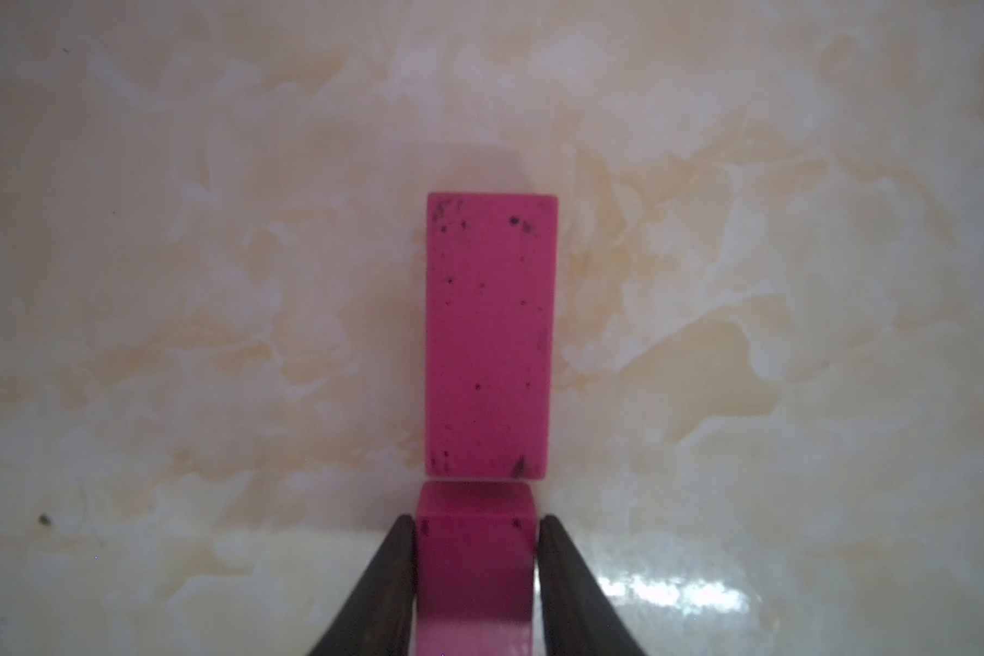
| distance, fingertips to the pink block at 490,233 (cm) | 7 |
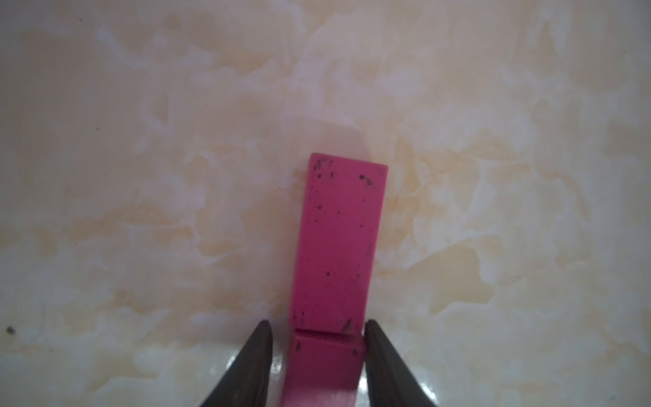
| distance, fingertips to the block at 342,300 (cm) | 3 |
